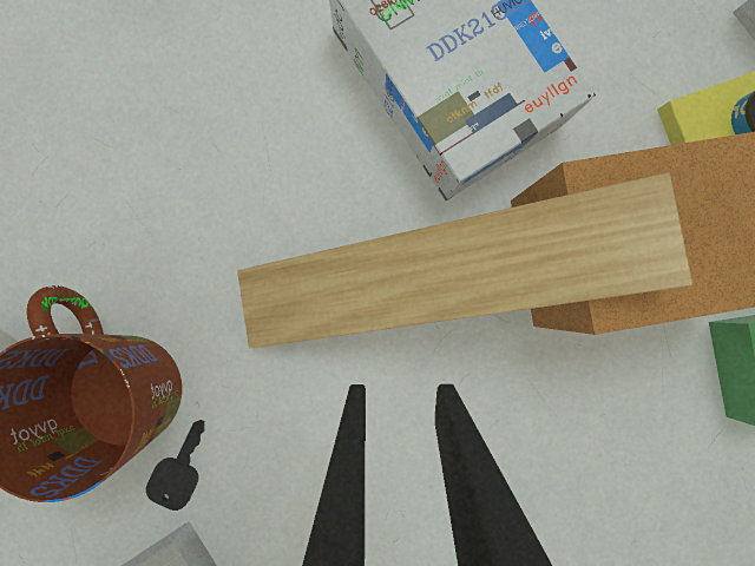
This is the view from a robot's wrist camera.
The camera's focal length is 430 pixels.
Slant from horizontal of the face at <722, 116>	0 deg
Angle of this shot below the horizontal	87 deg
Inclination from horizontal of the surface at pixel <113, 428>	0 deg
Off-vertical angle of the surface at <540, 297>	67 deg
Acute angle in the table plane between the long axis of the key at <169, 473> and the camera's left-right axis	65 deg
